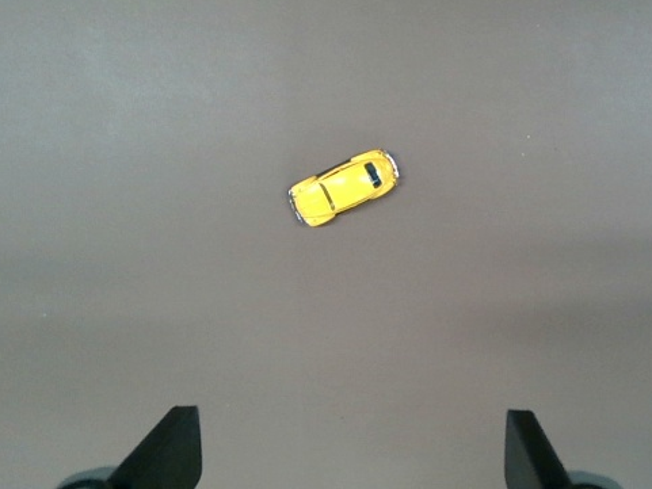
Is the car @ [359, 180] small enough across to fit a 2 centimetres opening? Return a boolean.
false

If you measured the car @ [359, 180] with a tape, what would you get along its longest side? Give it in cm. No need to be exact. Just the number.
11

From where this photo was taken, how far away is the car @ [359, 180]? Give it in cm. No need to be exact. Just the number.
51

